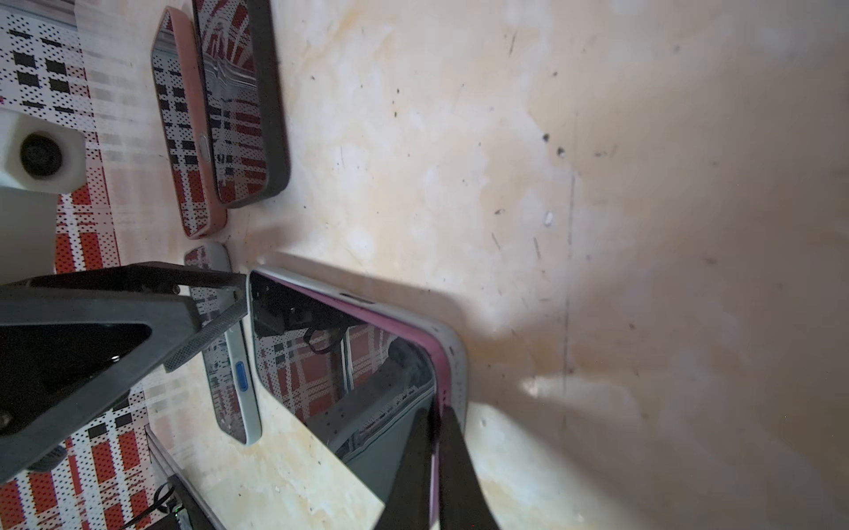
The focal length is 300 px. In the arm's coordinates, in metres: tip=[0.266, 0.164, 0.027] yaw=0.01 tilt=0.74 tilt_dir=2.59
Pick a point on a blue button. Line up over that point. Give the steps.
Blue button: pixel (240, 365)
Spot straight below the gripper: (459, 400)
Error right in the picture ≈ -0.187 m
Error up in the picture ≈ -0.037 m (measured in the arm's xy plane; from this camera angle, the point appears above the landing spot)
Picture right, in the arm's axes = (cos(yaw), sin(yaw)) = (cos(0.01), sin(0.01)) = (1.000, 0.010)
Picture up, in the arm's axes = (-sin(yaw), cos(yaw)) = (-0.010, 1.000)
Move = error right * picture right + error up * picture up = -0.187 * (1.000, 0.010) + (-0.037) * (-0.010, 1.000) = (-0.187, -0.039) m
Goal = tip + move = (0.266, 0.164) + (-0.187, -0.039) = (0.079, 0.125) m
Length of the move = sqrt((-0.187)^2 + (-0.039)^2) = 0.191 m
Lined up to begin with (within 0.02 m)? 0.191 >= 0.02, so no
